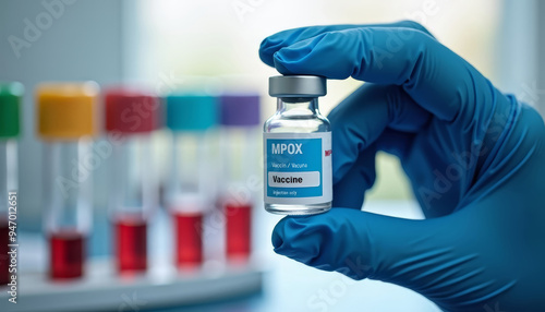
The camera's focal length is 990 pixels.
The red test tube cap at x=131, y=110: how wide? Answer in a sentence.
Measured across, the red test tube cap at x=131, y=110 comes to 18 millimeters.
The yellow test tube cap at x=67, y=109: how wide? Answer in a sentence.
Measured across, the yellow test tube cap at x=67, y=109 comes to 19 millimeters.
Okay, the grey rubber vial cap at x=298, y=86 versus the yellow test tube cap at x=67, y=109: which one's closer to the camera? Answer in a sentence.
Between the grey rubber vial cap at x=298, y=86 and the yellow test tube cap at x=67, y=109, the one closer to the camera is the grey rubber vial cap.
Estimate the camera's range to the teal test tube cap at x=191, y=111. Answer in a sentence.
The estimated depth of the teal test tube cap at x=191, y=111 from the camera is 338 millimeters.
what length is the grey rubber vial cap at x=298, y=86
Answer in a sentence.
The estimated length of the grey rubber vial cap at x=298, y=86 is 14 millimeters.
